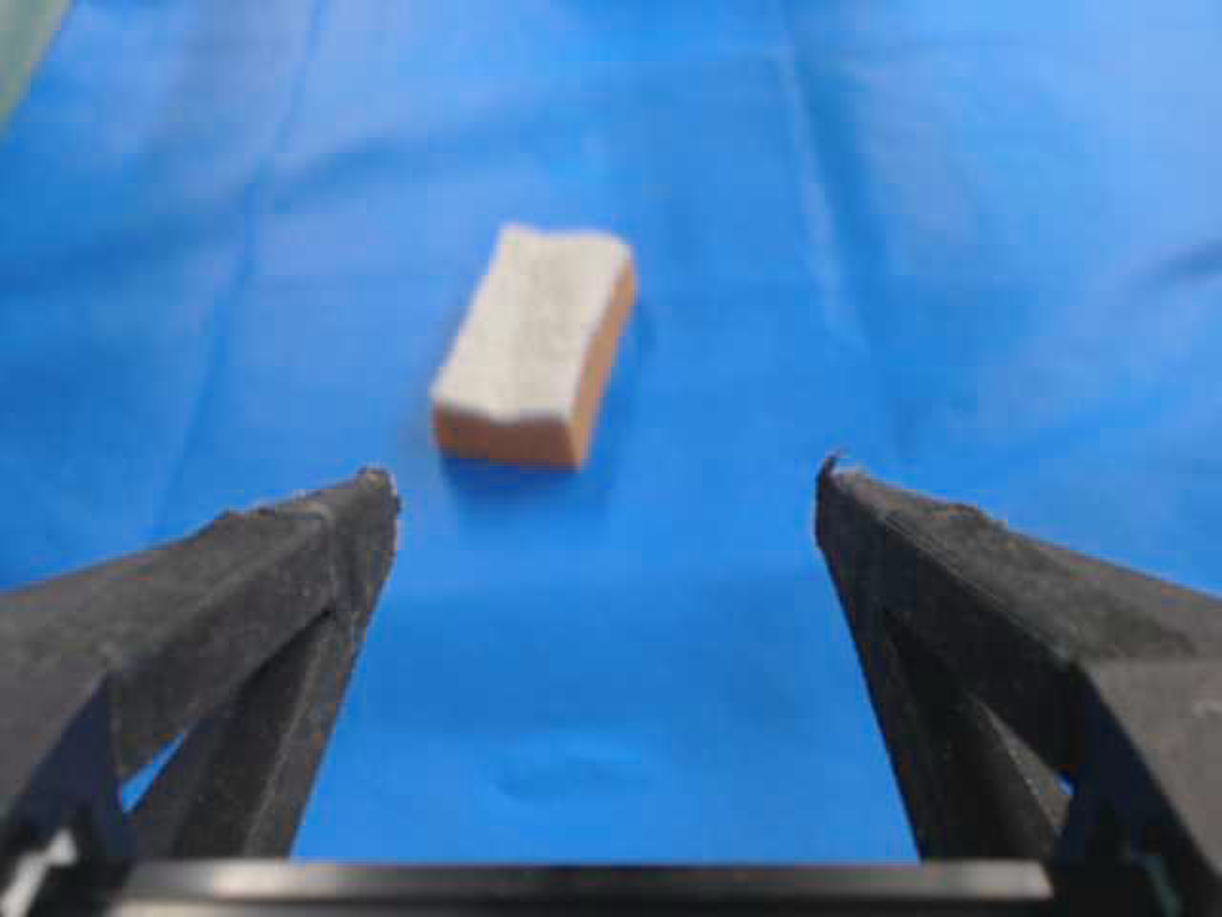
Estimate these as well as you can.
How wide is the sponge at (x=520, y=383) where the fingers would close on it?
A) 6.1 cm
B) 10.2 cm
A
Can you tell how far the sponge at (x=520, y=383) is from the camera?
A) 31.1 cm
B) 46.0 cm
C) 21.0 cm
B
